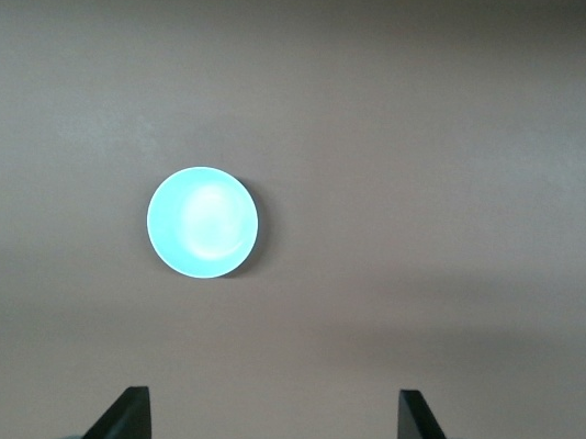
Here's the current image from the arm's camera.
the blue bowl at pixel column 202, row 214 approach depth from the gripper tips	34.1 centimeters
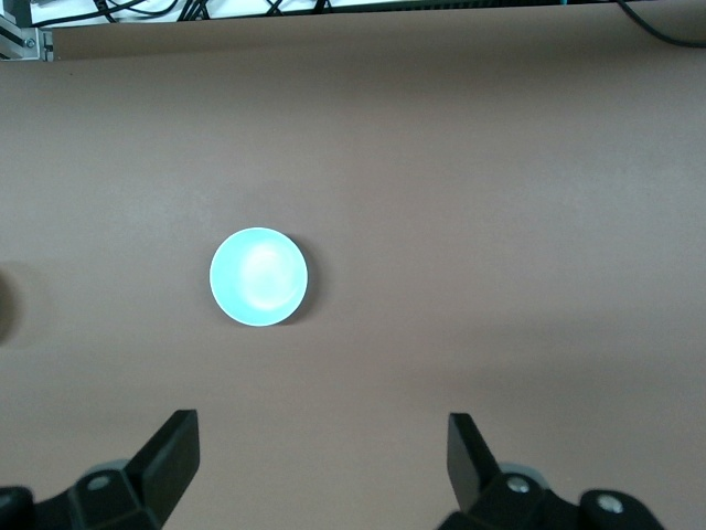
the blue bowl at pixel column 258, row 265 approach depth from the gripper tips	40.1 centimeters
